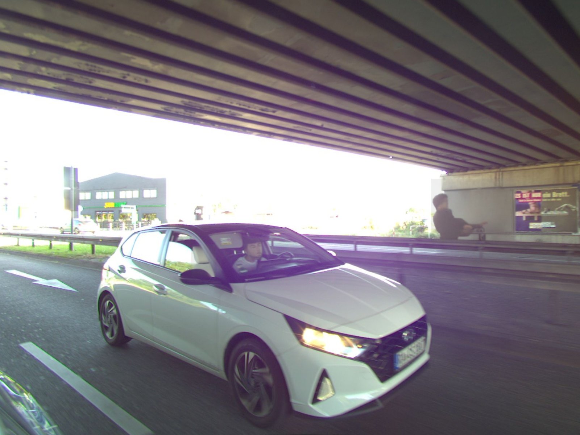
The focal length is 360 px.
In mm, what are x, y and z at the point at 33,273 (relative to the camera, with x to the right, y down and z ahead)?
(-7050, 1512, 10343)

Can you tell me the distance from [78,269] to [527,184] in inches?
924

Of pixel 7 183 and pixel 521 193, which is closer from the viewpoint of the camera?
pixel 521 193

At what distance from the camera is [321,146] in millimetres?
17643

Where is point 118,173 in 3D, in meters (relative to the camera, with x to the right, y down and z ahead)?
(-25.71, -6.36, 55.70)

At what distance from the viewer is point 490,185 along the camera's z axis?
22.8 metres

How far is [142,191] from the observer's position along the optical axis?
54.1 metres

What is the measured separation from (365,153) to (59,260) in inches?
568

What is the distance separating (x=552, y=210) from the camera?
20448mm

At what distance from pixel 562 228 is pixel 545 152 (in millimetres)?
4422

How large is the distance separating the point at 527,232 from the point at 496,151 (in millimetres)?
6182

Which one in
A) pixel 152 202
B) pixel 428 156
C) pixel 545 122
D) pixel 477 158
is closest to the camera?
pixel 545 122

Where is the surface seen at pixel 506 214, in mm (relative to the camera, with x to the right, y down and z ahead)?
(13676, -153, 22118)

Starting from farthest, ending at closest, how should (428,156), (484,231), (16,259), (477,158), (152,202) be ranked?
1. (152,202)
2. (484,231)
3. (477,158)
4. (428,156)
5. (16,259)

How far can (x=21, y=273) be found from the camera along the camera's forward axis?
413 inches

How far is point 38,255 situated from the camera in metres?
14.2

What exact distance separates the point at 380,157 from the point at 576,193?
443 inches

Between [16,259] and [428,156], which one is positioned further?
[428,156]

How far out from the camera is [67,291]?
7840 millimetres

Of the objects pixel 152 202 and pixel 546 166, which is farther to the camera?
pixel 152 202

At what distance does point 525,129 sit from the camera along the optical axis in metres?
15.5

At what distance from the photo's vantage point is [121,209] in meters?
55.2

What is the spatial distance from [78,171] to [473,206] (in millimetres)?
22605
